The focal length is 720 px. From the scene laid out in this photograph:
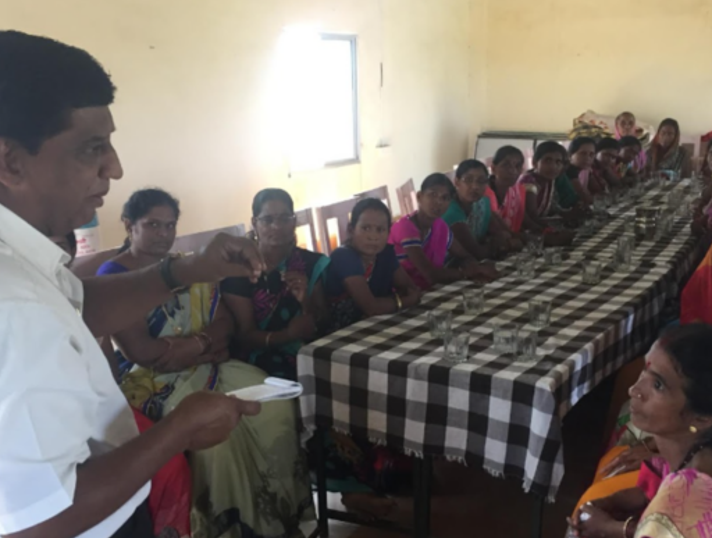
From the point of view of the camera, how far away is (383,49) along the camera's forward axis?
229 inches

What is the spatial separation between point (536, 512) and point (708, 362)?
2.76 ft

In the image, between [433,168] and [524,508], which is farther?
[433,168]

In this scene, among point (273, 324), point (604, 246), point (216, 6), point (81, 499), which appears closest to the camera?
point (81, 499)

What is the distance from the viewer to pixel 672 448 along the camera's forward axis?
1148mm

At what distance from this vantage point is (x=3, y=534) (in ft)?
2.59

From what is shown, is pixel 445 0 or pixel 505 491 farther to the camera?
pixel 445 0

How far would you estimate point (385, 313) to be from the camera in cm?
221

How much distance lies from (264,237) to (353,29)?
136 inches

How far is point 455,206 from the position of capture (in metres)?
2.99

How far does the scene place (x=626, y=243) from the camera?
274 cm

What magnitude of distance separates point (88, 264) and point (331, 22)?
10.8ft

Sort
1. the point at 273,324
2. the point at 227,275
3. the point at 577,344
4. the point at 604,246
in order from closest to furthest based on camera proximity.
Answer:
the point at 227,275 → the point at 577,344 → the point at 273,324 → the point at 604,246

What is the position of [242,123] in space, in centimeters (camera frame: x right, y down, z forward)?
(-70, -90, 461)

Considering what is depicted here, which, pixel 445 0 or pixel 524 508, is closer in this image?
pixel 524 508

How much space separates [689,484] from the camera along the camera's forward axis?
0.94 m

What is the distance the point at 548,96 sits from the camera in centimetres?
776

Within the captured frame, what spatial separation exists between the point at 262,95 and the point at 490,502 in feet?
10.5

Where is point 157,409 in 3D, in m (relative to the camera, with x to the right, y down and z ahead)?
(-0.55, 0.39, 2.00)

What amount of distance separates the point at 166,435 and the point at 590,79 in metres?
7.51

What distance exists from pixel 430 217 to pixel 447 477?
3.27 ft

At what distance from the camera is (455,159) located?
7791 millimetres

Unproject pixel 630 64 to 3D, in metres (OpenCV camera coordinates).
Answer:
(2.82, -2.09, 7.37)
